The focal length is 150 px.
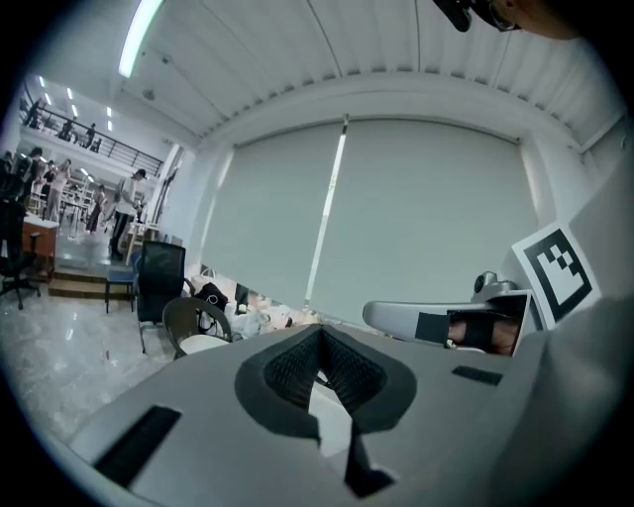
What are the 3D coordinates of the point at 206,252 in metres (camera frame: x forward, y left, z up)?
(1.671, 1.467, -0.006)

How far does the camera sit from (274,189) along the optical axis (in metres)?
1.34

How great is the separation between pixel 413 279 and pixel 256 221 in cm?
139.9

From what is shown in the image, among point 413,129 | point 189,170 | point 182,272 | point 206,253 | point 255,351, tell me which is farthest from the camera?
point 189,170

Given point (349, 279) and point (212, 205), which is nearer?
point (349, 279)

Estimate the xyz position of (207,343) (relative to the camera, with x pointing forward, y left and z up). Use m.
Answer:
(0.814, 0.794, -0.650)

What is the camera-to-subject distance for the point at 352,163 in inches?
42.50

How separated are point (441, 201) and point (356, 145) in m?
0.81

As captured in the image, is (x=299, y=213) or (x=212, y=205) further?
(x=212, y=205)

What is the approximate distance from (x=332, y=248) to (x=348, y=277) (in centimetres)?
23.7

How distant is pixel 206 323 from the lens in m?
1.18

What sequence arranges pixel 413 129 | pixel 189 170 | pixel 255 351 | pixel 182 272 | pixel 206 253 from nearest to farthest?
pixel 255 351
pixel 413 129
pixel 182 272
pixel 206 253
pixel 189 170

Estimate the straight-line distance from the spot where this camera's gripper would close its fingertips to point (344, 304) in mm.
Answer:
928

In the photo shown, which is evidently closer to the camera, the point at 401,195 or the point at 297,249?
the point at 401,195

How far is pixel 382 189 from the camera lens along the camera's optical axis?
38.12 inches

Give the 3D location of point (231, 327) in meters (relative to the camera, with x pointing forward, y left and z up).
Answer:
(1.003, 0.695, -0.597)

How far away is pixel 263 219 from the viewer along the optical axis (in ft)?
4.41

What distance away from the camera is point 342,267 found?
1012 mm

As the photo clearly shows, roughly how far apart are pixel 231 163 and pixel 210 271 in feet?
4.96

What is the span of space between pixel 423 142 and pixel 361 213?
79.5 centimetres

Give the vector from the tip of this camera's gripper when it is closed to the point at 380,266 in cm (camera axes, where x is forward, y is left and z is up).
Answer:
(80.7, -38.4, -4.5)

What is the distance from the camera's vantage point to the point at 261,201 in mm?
1391

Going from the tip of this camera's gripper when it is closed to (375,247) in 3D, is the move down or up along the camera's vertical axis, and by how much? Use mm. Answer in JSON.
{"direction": "up", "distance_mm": 83}

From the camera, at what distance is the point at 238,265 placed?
1395mm

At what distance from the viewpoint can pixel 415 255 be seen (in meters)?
0.84

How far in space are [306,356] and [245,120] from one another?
7.488ft

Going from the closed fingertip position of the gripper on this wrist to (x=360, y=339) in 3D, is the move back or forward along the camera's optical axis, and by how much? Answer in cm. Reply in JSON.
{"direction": "back", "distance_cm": 2.5}
